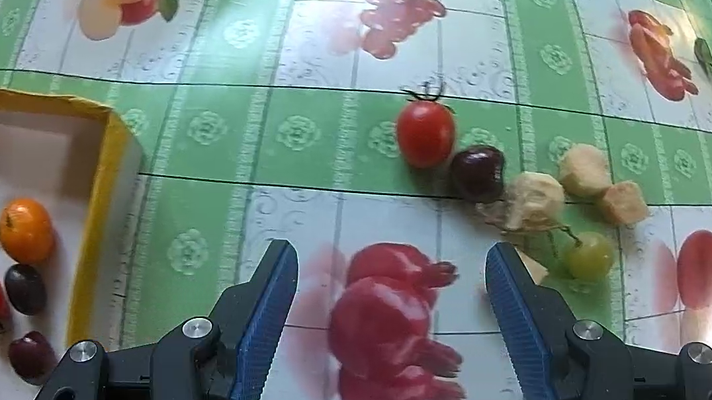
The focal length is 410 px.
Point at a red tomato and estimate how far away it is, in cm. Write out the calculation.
Pixel: (426, 123)
Opposite edges: (425, 98), (425, 167)
Apparent span = 167 − 98 = 69 px
Actual span ≈ 3.3 cm
Distance = focal length × actual span / apparent span = 410 × 3.3 / 69 = 19.6 cm
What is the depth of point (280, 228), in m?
0.192
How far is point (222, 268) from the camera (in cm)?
18.1
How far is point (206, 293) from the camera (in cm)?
17.5
